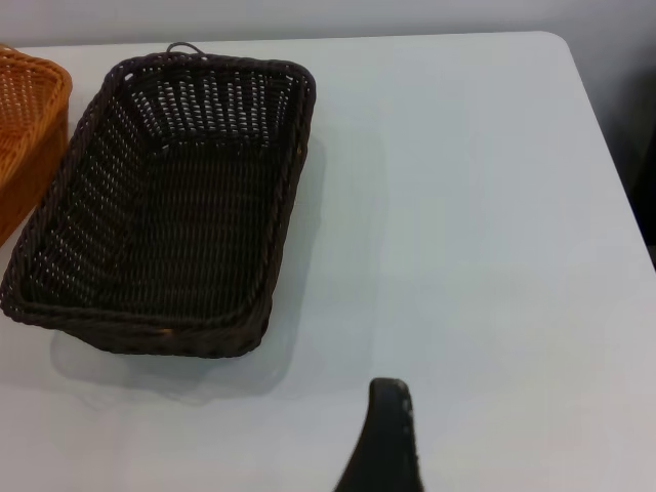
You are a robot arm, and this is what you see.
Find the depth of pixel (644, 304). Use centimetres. 51.9 cm.
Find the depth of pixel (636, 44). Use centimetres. 79.0 cm.
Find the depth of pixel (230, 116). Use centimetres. 62.5 cm.
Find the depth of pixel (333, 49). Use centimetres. 71.1 cm.
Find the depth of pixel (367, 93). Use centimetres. 66.9 cm.
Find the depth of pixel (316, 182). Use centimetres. 60.4 cm.
